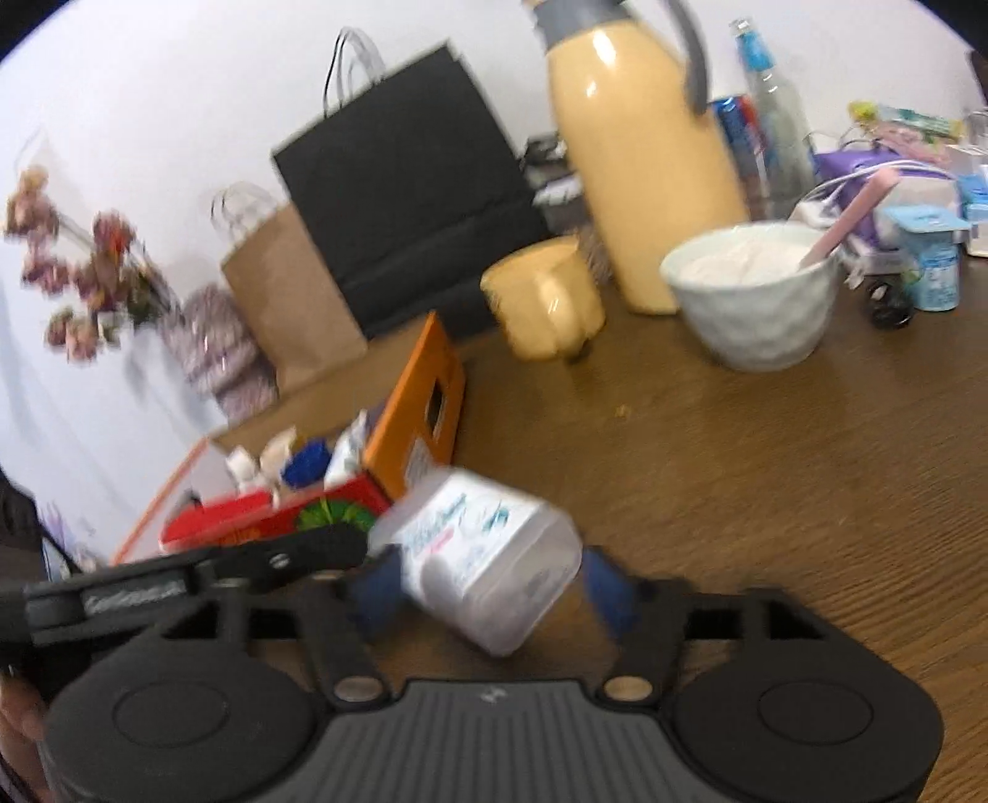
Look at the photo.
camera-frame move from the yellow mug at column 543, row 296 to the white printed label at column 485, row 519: 1.6in left, 5.4in down and 7.2in back
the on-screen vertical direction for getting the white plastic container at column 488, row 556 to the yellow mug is up
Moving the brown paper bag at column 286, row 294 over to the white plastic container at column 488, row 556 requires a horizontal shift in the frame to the right.
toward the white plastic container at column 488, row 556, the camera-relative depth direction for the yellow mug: closer
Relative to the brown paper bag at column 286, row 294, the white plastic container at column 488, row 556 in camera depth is closer.
